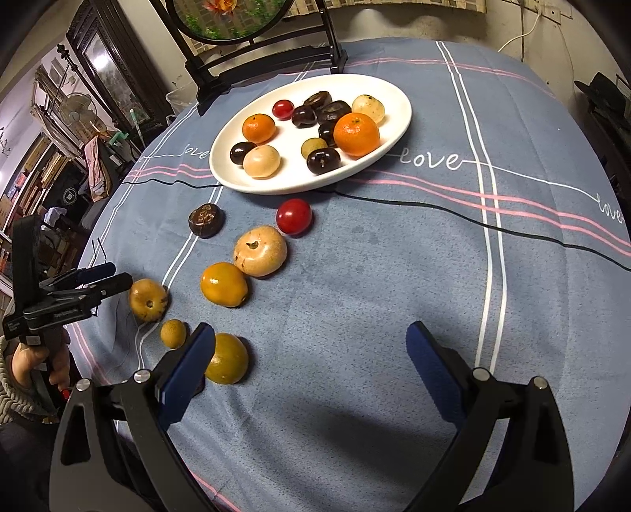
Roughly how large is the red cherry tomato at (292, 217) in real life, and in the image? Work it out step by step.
Physical size: about 3.2 cm
Opposite edges: (277, 225), (311, 208)
Apparent size = sqrt((311 - 277)^2 + (225 - 208)^2) = 38 px
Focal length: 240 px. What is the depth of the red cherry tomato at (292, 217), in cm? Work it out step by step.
Distance = focal length * physical size / apparent size = 240 * 3.2 / 38 = 20.2 cm
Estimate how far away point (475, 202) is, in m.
0.173
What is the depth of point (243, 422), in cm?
14.9
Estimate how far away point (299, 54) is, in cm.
37.6
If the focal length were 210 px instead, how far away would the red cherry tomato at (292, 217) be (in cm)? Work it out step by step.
Distance = focal length * physical size / apparent size = 210 * 3.2 / 38 = 17.7 cm
